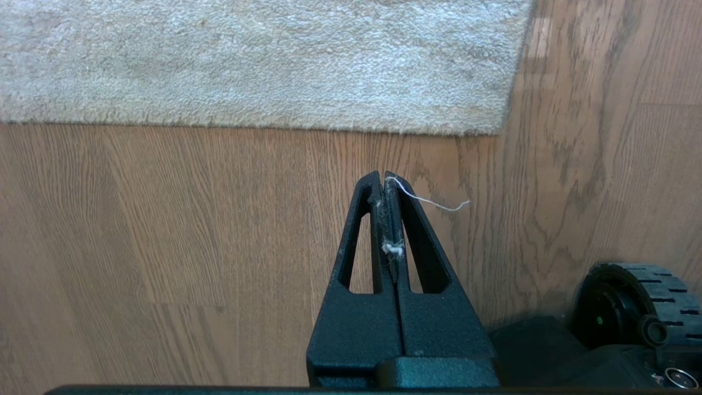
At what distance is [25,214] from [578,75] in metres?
0.75

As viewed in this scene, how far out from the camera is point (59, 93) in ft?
1.37

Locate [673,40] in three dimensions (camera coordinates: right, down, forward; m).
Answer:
(0.342, -0.175, 0.370)

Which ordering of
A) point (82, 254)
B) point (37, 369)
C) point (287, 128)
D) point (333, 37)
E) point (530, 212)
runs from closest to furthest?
1. point (333, 37)
2. point (287, 128)
3. point (530, 212)
4. point (82, 254)
5. point (37, 369)

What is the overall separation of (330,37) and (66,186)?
0.42 m

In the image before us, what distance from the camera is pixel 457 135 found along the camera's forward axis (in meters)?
0.43

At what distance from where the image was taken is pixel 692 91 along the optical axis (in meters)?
0.39

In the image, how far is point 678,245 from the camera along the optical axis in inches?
18.55

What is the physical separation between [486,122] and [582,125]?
12.2 cm

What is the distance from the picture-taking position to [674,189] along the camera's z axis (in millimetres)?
439

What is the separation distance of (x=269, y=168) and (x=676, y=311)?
48.7cm

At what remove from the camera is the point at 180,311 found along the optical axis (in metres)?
0.56

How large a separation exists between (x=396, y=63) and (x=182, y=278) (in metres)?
0.43

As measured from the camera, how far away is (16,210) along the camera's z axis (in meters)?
0.51

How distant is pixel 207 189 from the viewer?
0.47 metres

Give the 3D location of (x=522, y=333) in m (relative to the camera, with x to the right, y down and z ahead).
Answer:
(0.232, 0.173, 0.473)

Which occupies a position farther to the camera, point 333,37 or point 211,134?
point 211,134

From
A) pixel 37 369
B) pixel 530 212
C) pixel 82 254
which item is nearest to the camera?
pixel 530 212

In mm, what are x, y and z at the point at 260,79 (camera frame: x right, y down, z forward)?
(-101, -141, 396)

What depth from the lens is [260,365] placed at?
0.60 metres

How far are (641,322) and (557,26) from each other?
1.085 ft

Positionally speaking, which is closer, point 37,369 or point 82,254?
point 82,254

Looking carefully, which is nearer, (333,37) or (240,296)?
(333,37)
